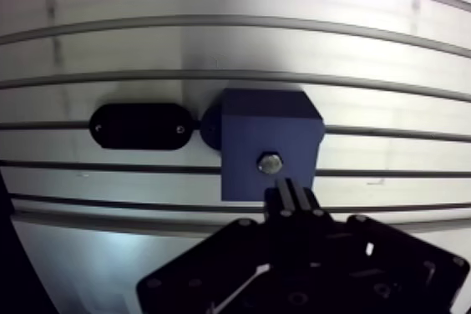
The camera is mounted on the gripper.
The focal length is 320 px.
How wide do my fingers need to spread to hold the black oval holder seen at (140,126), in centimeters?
Probably around 4.4 centimeters.

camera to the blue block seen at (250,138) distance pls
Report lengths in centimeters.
I'd estimate 23.5 centimeters.

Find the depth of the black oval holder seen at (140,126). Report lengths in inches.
Depth: 11.5 inches.

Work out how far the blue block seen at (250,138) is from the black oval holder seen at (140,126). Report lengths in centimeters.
The distance is about 11.4 centimeters.

